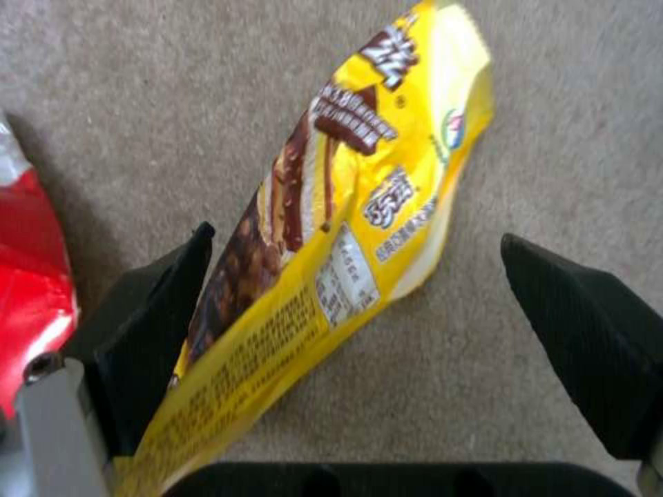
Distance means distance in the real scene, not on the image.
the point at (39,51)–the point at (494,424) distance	273mm.
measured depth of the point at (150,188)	168mm.
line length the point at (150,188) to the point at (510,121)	196mm.
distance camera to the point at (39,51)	177mm.
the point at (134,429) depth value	77mm.
